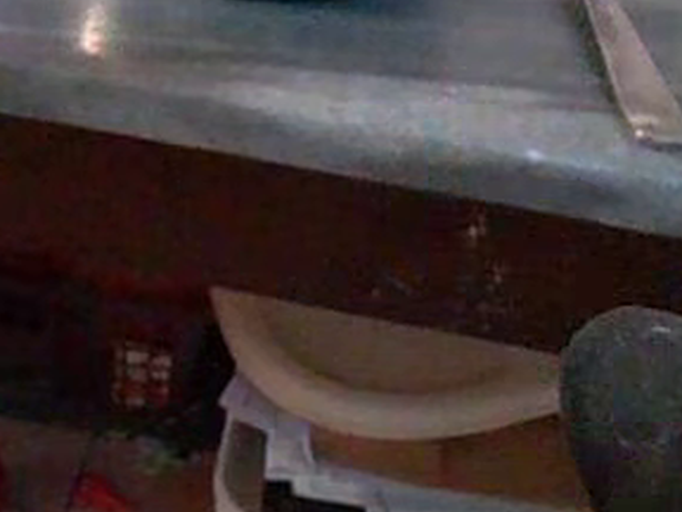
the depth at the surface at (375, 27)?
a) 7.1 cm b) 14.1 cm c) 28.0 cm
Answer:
c)
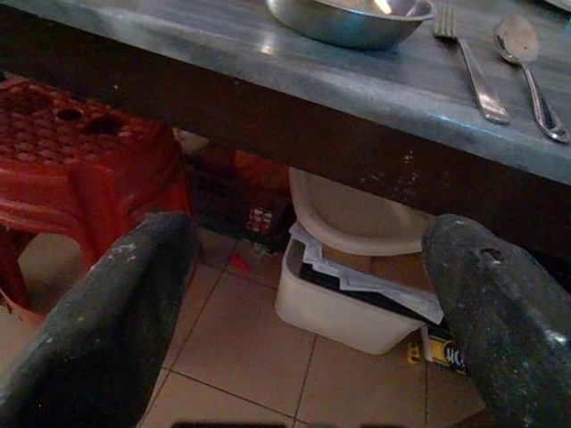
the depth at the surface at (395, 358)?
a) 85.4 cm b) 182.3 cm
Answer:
a)
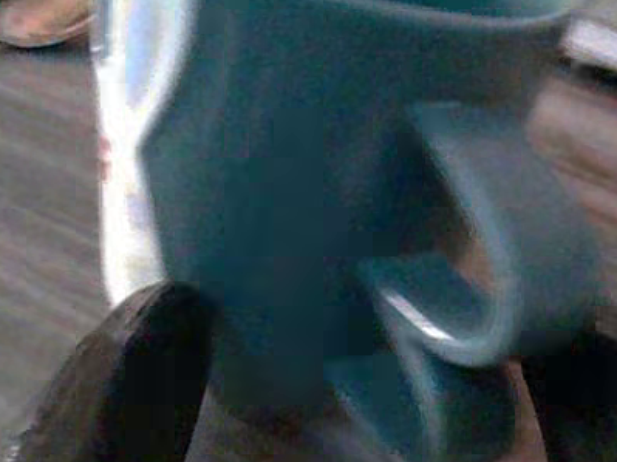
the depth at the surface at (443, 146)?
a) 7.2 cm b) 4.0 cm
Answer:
a)
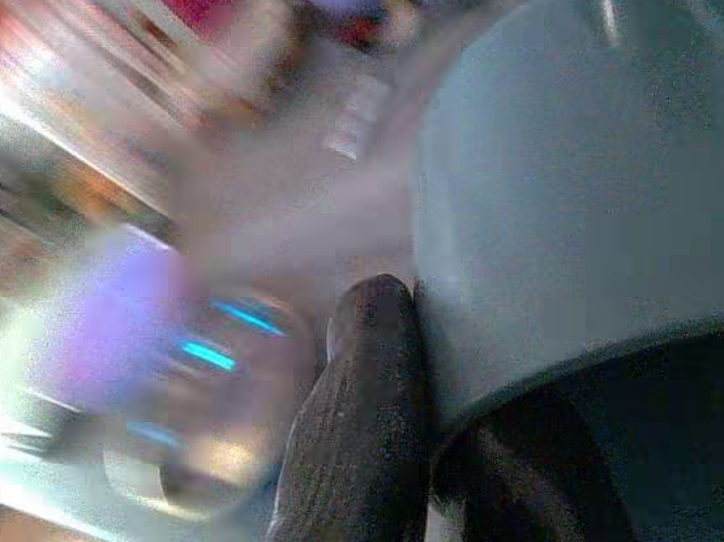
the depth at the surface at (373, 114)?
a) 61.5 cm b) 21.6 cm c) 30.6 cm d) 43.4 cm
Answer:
d)
